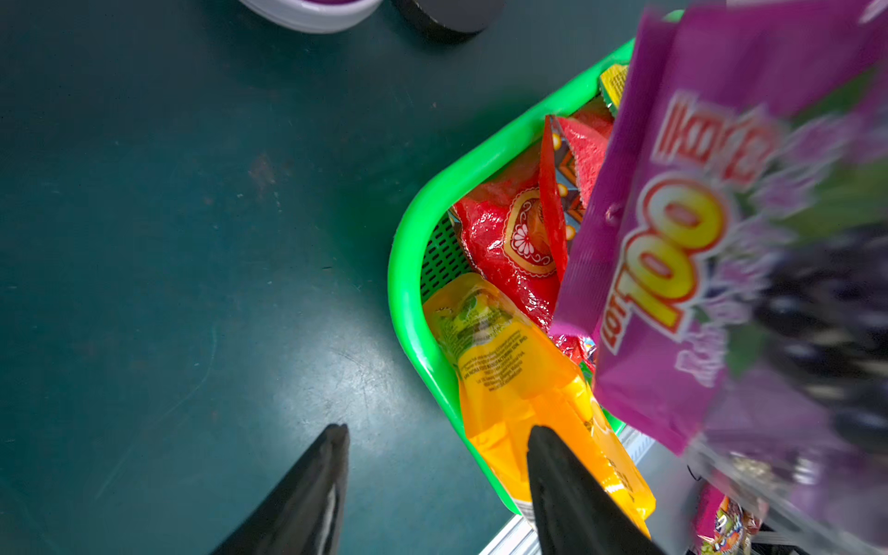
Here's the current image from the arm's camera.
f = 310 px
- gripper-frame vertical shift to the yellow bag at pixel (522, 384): 2.5 cm down
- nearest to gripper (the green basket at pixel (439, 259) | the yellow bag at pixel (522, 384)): yellow bag
